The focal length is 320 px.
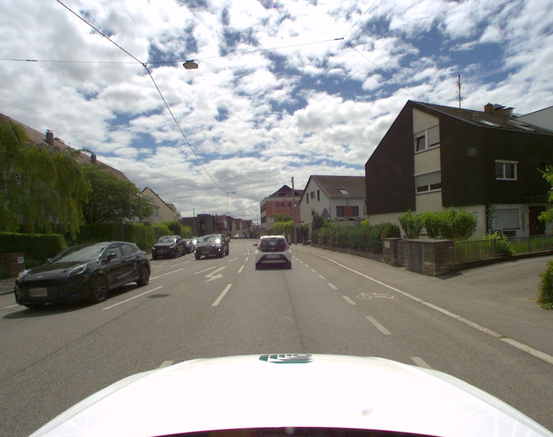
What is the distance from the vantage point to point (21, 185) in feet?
48.0

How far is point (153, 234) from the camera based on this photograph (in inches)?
1295

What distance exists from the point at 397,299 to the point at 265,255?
7156 mm

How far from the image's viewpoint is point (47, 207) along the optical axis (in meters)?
17.6

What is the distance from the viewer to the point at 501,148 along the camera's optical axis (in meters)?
18.1

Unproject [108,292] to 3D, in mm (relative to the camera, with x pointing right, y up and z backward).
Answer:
(-4353, -1907, -8306)

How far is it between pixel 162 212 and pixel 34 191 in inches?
2332

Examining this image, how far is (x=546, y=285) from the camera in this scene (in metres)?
5.90

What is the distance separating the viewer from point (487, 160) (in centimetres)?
1767

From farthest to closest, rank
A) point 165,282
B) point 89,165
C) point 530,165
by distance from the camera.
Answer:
point 89,165 > point 530,165 > point 165,282

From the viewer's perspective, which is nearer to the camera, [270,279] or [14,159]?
[270,279]

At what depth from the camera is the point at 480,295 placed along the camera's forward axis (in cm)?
696

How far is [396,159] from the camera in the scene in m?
24.0

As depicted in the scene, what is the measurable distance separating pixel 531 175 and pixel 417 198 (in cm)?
634

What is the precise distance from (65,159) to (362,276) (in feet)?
43.4

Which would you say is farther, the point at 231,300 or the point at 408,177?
the point at 408,177

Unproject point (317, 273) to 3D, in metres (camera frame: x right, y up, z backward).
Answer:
(1.58, -2.09, -12.25)

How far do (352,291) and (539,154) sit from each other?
60.9ft

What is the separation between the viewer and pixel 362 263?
48.9 feet

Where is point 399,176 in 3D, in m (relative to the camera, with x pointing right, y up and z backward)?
(9.02, 2.97, -23.62)

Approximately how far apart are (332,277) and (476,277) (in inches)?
170

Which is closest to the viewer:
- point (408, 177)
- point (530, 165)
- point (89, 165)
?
point (530, 165)

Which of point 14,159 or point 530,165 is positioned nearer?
point 14,159
